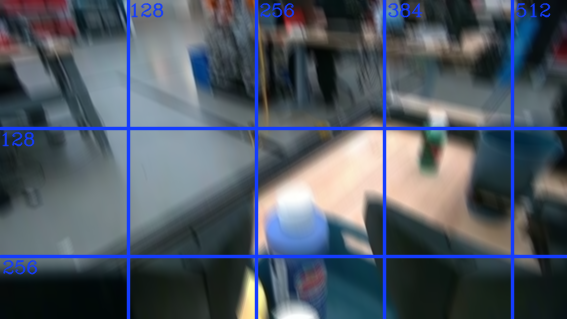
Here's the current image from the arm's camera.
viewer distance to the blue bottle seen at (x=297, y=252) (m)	0.2
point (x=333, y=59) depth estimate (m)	2.8
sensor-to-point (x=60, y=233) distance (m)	1.6
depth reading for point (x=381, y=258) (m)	0.1
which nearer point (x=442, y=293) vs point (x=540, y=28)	point (x=442, y=293)
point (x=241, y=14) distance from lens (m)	2.7
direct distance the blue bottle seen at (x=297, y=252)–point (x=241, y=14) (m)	2.9
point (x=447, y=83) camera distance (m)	3.4
